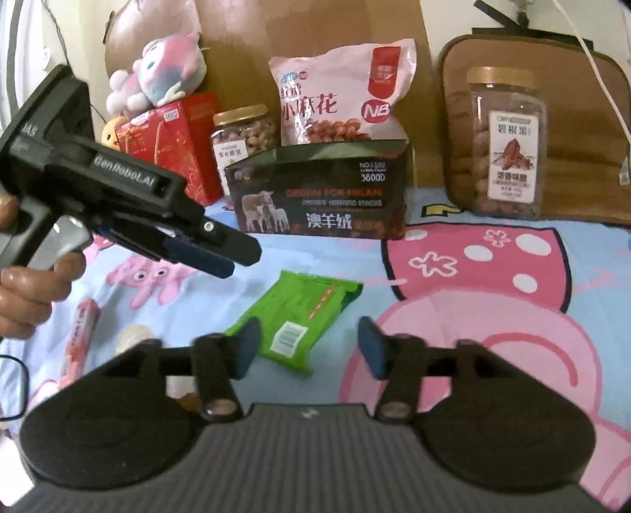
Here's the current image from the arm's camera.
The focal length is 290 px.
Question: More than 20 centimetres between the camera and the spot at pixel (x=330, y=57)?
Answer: Yes

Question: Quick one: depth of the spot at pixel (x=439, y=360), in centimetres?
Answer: 7.9 centimetres

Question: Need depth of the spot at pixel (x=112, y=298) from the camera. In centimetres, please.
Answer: 27.8 centimetres

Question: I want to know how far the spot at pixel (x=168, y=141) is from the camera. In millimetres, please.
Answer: 438 millimetres

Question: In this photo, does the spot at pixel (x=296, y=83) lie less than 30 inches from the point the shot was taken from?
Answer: Yes

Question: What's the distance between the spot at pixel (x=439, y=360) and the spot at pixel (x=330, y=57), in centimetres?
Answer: 44.1 centimetres

